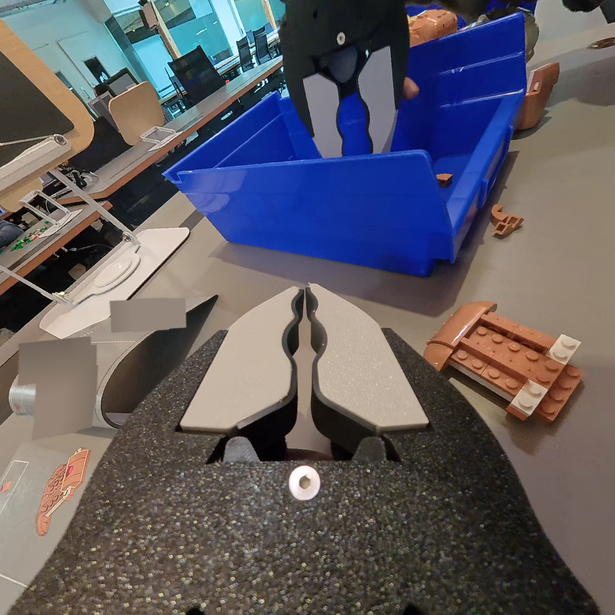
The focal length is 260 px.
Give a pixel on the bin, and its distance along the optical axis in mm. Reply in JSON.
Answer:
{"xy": [332, 213], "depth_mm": 193}

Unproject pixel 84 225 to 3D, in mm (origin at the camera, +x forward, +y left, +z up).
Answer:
(1301, 1127, 414)

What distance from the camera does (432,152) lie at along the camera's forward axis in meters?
0.301

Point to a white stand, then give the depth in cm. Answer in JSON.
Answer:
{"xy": [116, 266], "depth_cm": 40.9}

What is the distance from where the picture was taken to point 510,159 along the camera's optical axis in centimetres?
25.9

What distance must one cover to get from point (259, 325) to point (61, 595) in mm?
72

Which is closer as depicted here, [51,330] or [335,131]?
[335,131]

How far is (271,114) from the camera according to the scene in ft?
1.198

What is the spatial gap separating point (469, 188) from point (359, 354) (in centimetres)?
16.1

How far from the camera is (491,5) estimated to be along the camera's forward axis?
265mm

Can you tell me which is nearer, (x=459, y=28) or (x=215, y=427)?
(x=215, y=427)

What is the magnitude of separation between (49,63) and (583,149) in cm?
804.7

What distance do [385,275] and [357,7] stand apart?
18.9cm

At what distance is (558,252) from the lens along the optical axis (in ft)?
0.588

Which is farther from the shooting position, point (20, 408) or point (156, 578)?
point (20, 408)

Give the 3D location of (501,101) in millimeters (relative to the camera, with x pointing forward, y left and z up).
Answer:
(240, -180, 192)

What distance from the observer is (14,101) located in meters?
0.328

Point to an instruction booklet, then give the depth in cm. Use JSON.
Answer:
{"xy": [63, 489], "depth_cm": 18.6}

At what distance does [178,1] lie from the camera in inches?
192.59

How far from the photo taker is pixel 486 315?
0.150m
